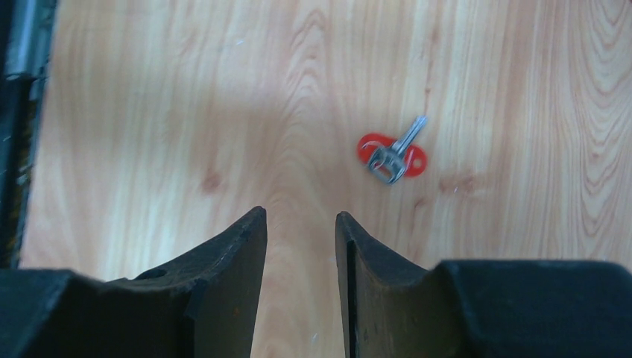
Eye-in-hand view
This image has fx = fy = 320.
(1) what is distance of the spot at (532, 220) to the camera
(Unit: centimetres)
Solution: 22.3 centimetres
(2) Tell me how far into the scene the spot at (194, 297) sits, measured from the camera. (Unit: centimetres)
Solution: 6.2 centimetres
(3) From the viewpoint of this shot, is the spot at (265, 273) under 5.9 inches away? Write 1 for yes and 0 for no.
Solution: 0
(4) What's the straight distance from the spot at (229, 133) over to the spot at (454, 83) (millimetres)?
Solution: 157 millimetres
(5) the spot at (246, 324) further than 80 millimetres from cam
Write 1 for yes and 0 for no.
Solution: 1
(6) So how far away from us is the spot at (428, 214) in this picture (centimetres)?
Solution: 22.0 centimetres
